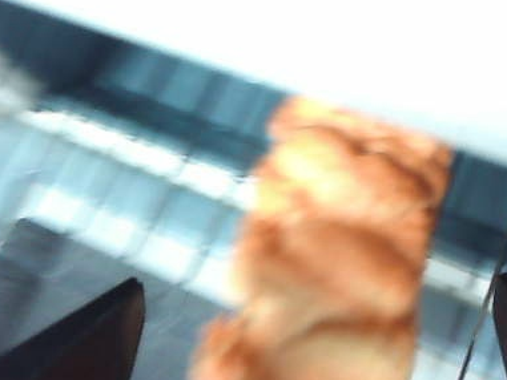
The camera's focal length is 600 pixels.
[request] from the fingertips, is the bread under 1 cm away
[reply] nope
